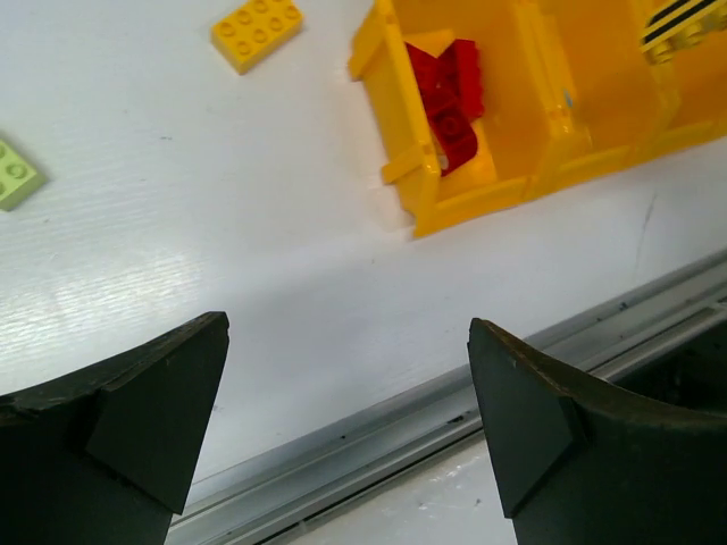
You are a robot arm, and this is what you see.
In an upside-down mirrored copy of this picture, flipped only top to bottom, which half holds the yellow brick located at (251, 33): left or right? left
If the wrist camera were remounted upside down, on which side of the gripper would the yellow brick located at (251, 33) show up in its photos, right or left? right
